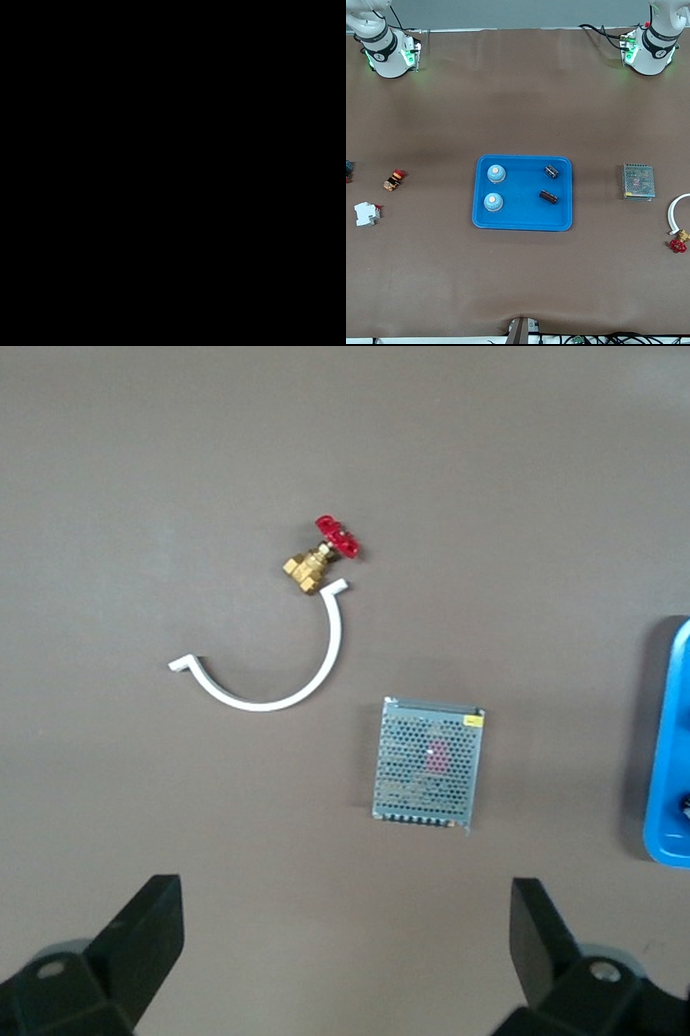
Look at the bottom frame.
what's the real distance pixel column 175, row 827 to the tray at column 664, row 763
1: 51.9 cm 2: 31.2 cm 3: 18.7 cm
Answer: 1
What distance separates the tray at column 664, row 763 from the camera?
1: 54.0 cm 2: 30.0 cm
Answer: 1
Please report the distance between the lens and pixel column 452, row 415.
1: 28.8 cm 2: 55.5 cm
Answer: 2
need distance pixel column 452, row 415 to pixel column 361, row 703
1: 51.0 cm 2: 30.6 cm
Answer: 2
